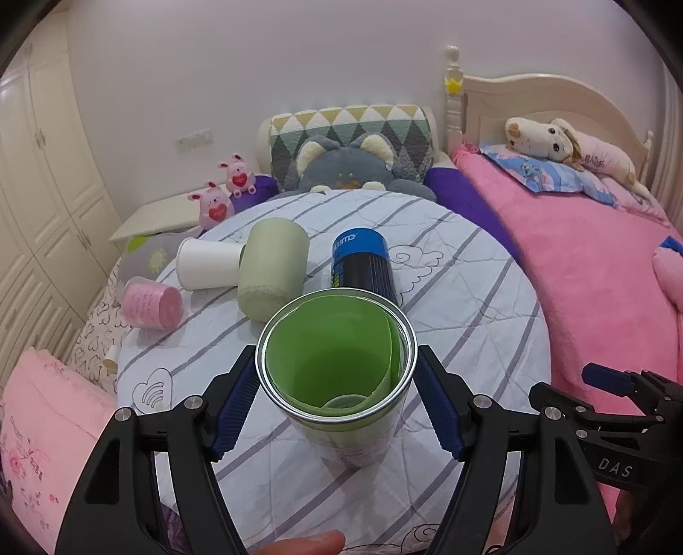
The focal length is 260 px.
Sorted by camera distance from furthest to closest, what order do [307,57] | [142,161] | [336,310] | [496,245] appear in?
1. [142,161]
2. [307,57]
3. [496,245]
4. [336,310]

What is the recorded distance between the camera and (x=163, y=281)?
1.178ft

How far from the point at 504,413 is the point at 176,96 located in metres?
1.557

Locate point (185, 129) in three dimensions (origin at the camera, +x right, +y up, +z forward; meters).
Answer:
(-0.795, 0.797, 1.059)

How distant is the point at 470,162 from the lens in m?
0.902

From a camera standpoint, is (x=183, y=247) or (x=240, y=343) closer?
(x=240, y=343)

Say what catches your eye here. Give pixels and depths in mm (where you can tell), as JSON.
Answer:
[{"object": "white cup", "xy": [209, 264], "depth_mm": 292}, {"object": "clear cup", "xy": [337, 375]}, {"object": "pink blanket", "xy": [589, 273]}, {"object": "blue-capped dark can", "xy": [362, 264], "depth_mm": 242}, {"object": "striped quilt", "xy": [448, 299], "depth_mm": 268}, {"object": "pale green cup", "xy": [273, 269], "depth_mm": 256}]

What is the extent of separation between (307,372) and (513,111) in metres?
1.348

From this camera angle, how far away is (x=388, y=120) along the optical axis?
0.884 meters

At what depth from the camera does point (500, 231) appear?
1.900ft

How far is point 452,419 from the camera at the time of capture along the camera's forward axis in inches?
2.64

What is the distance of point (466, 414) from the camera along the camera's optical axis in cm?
6.7

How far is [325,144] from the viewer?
0.867m

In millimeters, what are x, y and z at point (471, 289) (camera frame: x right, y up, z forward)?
(155, -10, 273)

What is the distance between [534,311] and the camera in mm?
239

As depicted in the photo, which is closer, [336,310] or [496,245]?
[336,310]

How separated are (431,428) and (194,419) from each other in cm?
18.1

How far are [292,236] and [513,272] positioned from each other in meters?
0.278
